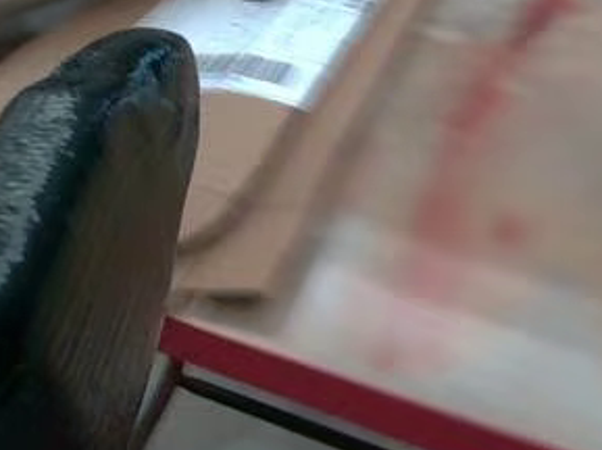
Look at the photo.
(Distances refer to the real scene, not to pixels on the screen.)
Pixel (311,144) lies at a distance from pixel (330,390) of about 3.7 in.
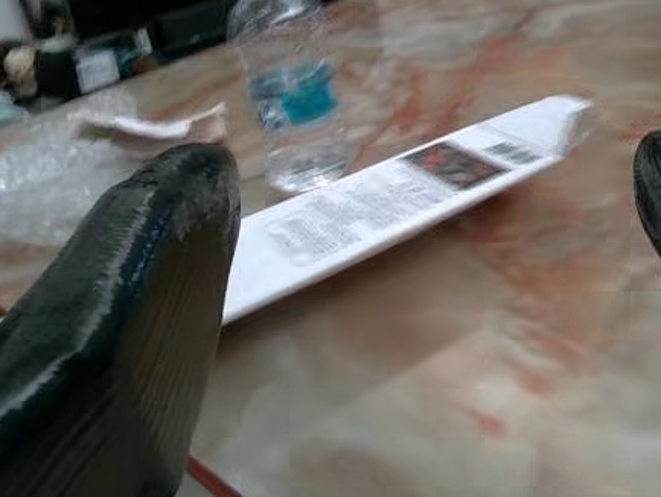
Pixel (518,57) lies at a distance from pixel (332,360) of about 14.7 in.
